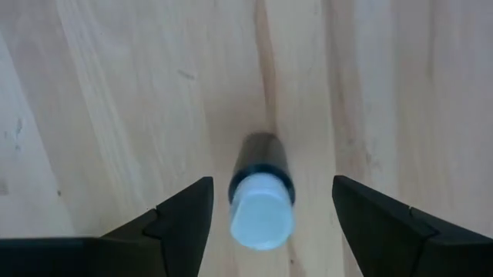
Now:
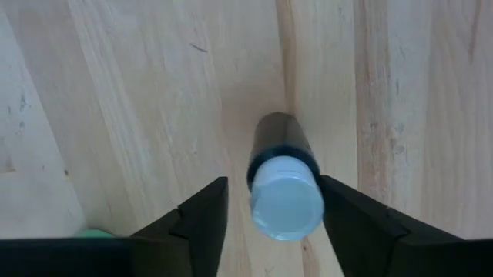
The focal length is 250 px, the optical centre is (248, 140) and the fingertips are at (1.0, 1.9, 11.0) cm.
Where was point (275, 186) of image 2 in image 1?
[252, 201]
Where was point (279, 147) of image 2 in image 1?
[259, 164]
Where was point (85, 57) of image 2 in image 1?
[81, 84]
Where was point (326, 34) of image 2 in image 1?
[302, 61]
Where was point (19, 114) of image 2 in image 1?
[15, 138]
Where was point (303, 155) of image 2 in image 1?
[280, 172]
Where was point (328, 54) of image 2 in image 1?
[304, 79]
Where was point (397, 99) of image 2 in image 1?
[369, 119]
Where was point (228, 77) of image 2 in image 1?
[213, 101]
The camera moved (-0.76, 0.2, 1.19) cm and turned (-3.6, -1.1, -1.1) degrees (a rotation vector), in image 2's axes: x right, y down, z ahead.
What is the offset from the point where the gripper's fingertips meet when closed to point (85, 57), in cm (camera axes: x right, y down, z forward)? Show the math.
Same point in image 1: (81, 84)
Lens distortion: small
Corrected for the turn = (81, 84) rotated by (3.6, 1.1, 1.1) degrees = (86, 65)
Parallax in y = 65 - 57 = 8 px, too small to triangulate
Depth by eye: about 17.5 cm
Right of the camera = (x - centre x) * depth / focal length = (85 - 248) * 17.5 / 250 = -11.4 cm
Down from the camera = (y - centre y) * depth / focal length = (57 - 140) * 17.5 / 250 = -5.8 cm
Offset = (right, down, depth) - fingertips = (-11.4, -5.8, 17.5) - (1.0, 1.9, 11.0) = (-12.4, -7.7, 6.5) cm
Is that point where the fingertips would close? no
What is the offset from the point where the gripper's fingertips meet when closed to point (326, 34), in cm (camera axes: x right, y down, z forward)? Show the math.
Same point in image 1: (302, 61)
Lens distortion: small
Corrected for the turn = (302, 61) rotated by (3.6, 1.1, 1.1) degrees = (310, 44)
Parallax in x = 310 - 326 = -16 px
Pixels from centre = 310 - 248 = 62 px
Depth = (focal length * move right - pixels from centre * move ahead) / parallax = (250 * (-0.76) - 62 * 1.19) / (-16) = (-190 - 73.78) / (-16) = -263.78 / (-16) = 16.5 cm
Right of the camera = (x - centre x) * depth / focal length = (326 - 248) * 16.5 / 250 = 5.1 cm
Down from the camera = (y - centre y) * depth / focal length = (34 - 140) * 16.5 / 250 = -7.0 cm
Offset = (right, down, depth) - fingertips = (5.1, -7.0, 16.5) - (1.0, 1.9, 11.0) = (4.1, -8.9, 5.5) cm
Is that point where the fingertips would close? no
